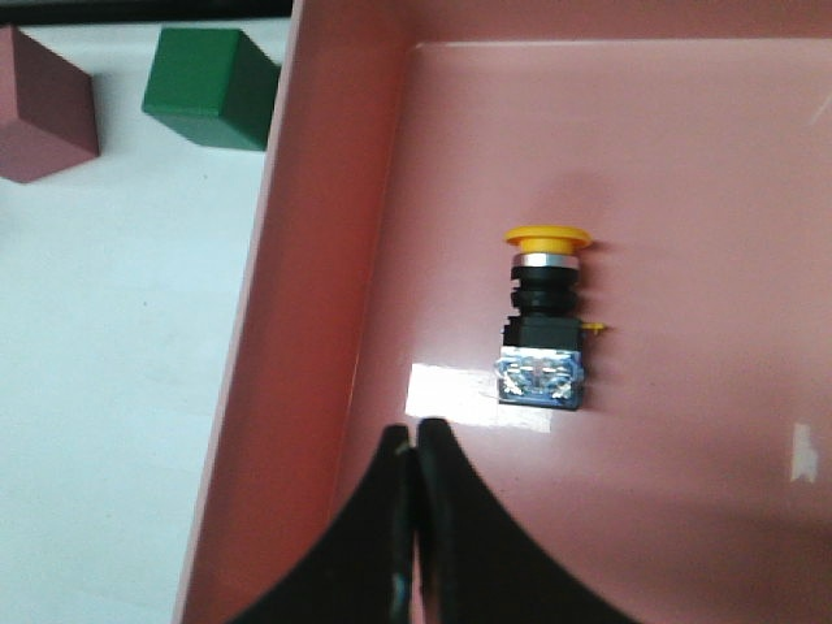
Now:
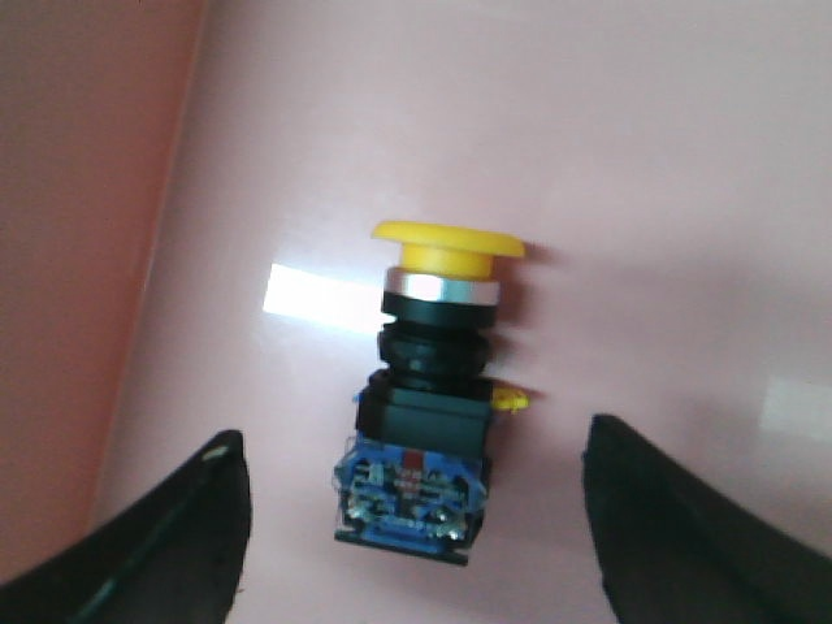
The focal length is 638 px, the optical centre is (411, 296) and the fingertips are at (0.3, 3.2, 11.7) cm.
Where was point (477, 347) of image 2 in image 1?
[569, 292]
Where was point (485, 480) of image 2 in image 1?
[582, 364]
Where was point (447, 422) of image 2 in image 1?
[557, 332]
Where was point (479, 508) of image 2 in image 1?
[579, 381]
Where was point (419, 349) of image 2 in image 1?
[536, 293]
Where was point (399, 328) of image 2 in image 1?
[523, 284]
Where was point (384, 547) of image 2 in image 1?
[527, 405]
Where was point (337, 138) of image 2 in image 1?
[473, 197]
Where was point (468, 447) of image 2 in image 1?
[570, 345]
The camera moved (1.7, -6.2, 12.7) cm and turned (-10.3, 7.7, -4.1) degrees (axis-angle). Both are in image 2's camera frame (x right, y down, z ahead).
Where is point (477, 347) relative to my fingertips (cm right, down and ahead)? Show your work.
Match in image 1: (569, 292)
Lens distortion: small
Without the rotation = (569, 292) rotated by (10.3, -7.7, 4.1) degrees = (486, 186)
Disparity in y = 186 − 347 = -161 px
Pixels from centre = 186 − 296 = -110 px
Depth = (focal length × move down − pixels from centre × move ahead) ÷ disparity = (638 × (-6.2) − (-110) × 12.7) ÷ (-161) = (-3955.6 − (-1397)) ÷ (-161) = -2558.6 ÷ (-161) = 15.9 cm
Right of the camera = (x − centre x) × depth ÷ focal length = (477 − 411) × 15.9 ÷ 638 = 1.6 cm
Down from the camera = (y − centre y) × depth ÷ focal length = (347 − 296) × 15.9 ÷ 638 = 1.3 cm
Offset = (right, down, depth) − fingertips = (1.6, 1.3, 15.9) − (0.3, 3.2, 11.7) = (1.3, -1.9, 4.2) cm
Between the fingers? no
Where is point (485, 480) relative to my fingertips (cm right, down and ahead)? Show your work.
Match in image 1: (582, 364)
Lens distortion: small
Without the rotation = (582, 364) rotated by (10.3, -7.7, 4.1) degrees = (491, 257)
Disparity in y = 257 − 480 = -223 px
Pixels from centre = 257 − 296 = -39 px
Depth = (focal length × move down − pixels from centre × move ahead) ÷ disparity = (638 × (-6.2) − (-39) × 12.7) ÷ (-223) = (-3955.6 − (-495.3)) ÷ (-223) = -3460.3 ÷ (-223) = 15.5 cm
Right of the camera = (x − centre x) × depth ÷ focal length = (485 − 411) × 15.5 ÷ 638 = 1.8 cm
Down from the camera = (y − centre y) × depth ÷ focal length = (480 − 296) × 15.5 ÷ 638 = 4.5 cm
Offset = (right, down, depth) − fingertips = (1.8, 4.5, 15.5) − (0.3, 3.2, 11.7) = (1.5, 1.3, 3.8) cm
Between the fingers? no
